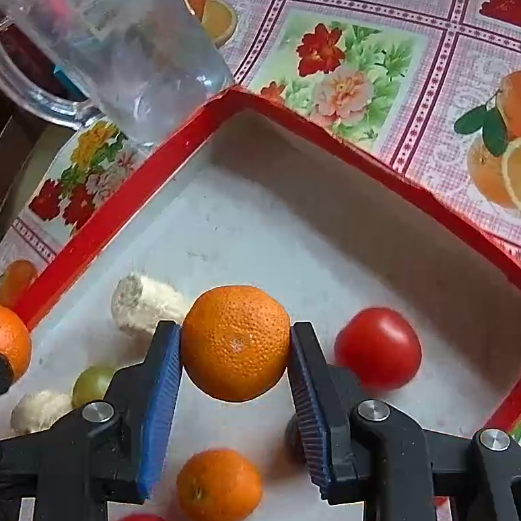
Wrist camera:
is the orange at [233, 341] over 1.3 cm wide
Answer in JSON.
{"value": true}
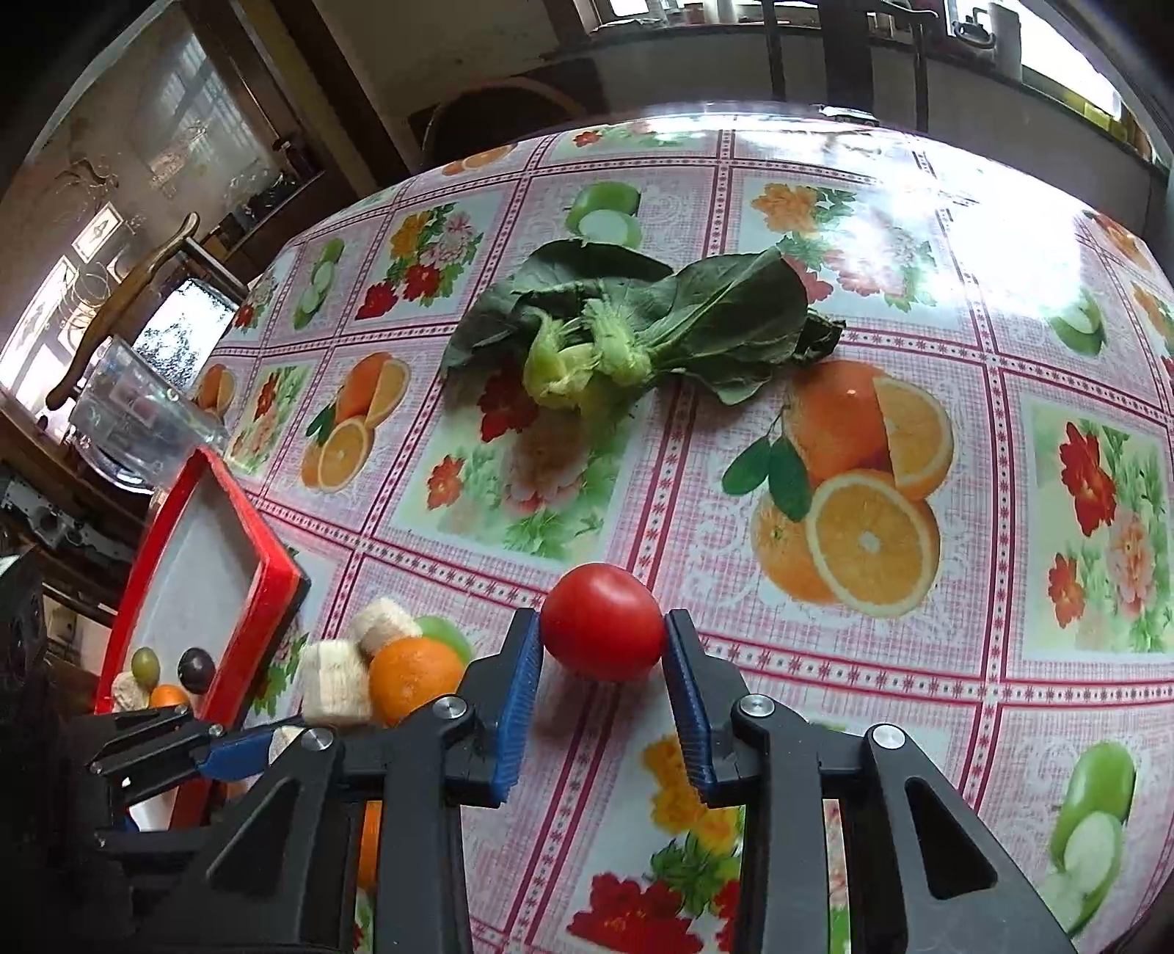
is the red tomato over 2 cm wide
Answer in JSON.
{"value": true}
